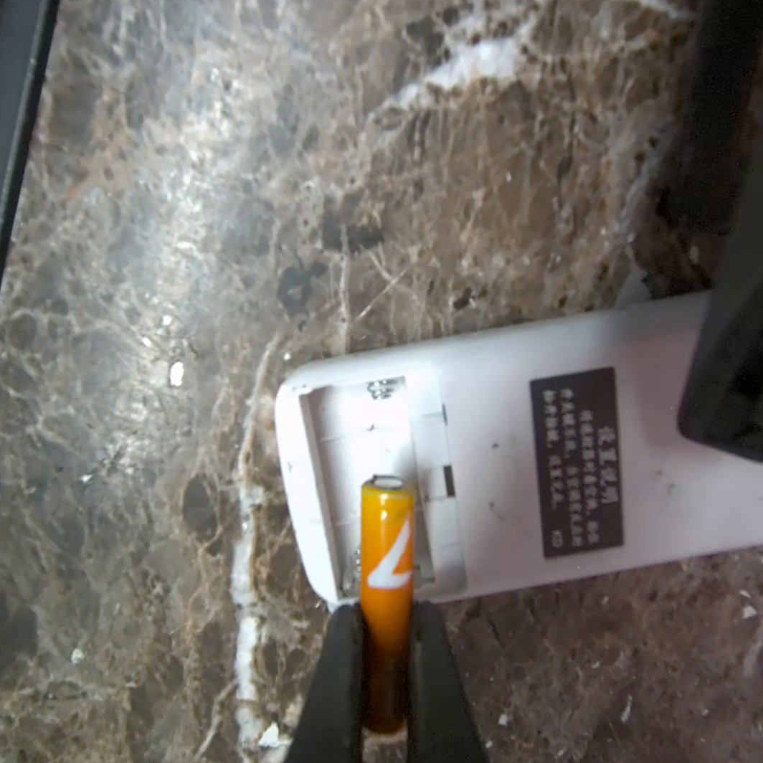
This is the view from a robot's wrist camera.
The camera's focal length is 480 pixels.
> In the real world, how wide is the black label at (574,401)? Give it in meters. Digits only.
0.017
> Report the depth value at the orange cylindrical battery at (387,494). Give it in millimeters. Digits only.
87
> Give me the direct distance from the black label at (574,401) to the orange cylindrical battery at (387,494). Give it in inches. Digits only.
1.6
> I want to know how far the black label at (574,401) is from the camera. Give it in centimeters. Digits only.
9.6
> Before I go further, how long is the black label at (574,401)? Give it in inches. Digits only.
1.4
